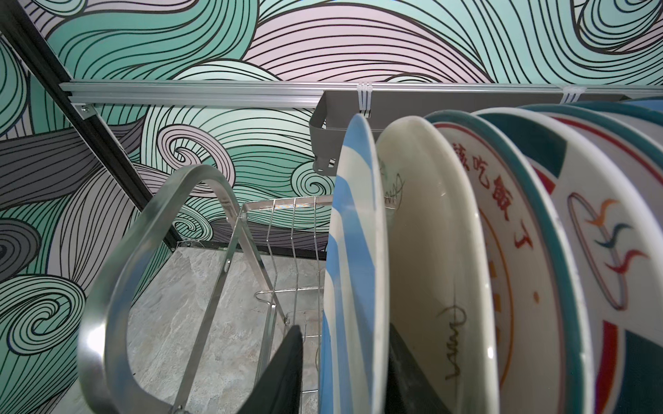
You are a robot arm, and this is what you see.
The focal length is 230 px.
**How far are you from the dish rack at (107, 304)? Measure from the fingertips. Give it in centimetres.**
Approx. 11.1 centimetres.

